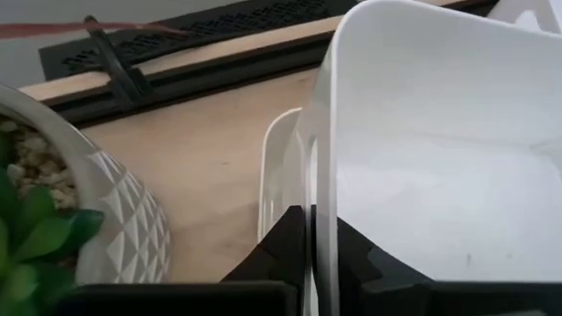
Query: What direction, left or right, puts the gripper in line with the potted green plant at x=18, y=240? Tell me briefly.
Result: Confirmed: left.
